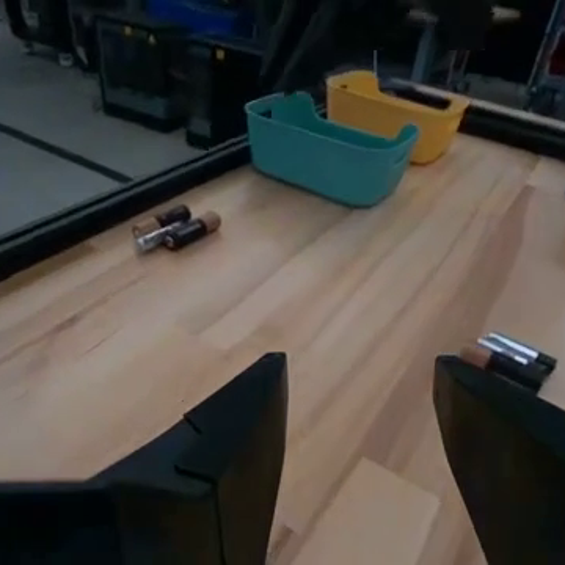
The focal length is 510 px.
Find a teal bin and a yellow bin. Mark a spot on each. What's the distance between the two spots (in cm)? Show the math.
Teal bin: pixel (338, 162), depth: about 44.5 cm
Yellow bin: pixel (363, 109), depth: about 55.6 cm
Difference in the image plane: about 9.2 cm
Depth difference = 55.6 - 44.5 = 11.1 cm
Total distance = sqrt(difference in the image plane^2 + depth difference^2) = sqrt(9.2^2 + 11.1^2) = 14.4 cm
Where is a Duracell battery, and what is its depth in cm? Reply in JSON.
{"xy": [195, 228], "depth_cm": 38.5}
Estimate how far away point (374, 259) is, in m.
0.398
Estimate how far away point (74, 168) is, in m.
2.270
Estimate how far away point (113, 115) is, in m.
2.868
